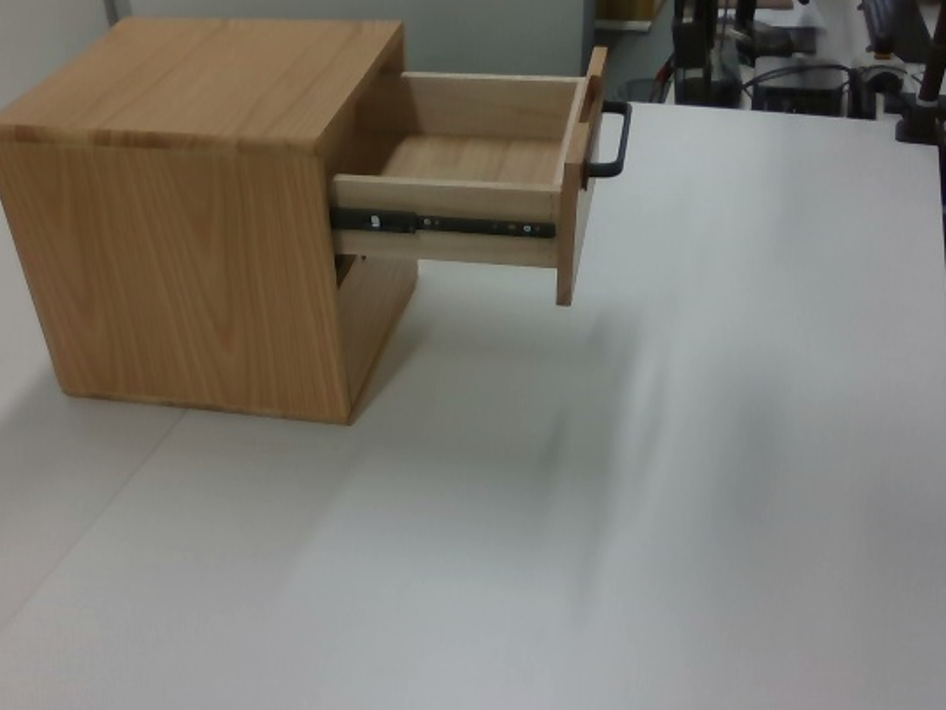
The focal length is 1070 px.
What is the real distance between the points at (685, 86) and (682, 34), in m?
0.08
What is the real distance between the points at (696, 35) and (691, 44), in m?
0.01
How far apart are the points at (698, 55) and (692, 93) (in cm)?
5.3
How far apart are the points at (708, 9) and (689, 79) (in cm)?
6.6
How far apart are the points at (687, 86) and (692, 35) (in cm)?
7.0
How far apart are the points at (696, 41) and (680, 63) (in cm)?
3.3
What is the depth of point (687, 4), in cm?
95.0
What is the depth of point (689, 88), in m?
1.02
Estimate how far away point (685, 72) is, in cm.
100.9
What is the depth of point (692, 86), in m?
1.01
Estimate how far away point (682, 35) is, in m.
0.95
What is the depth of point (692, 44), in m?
0.96
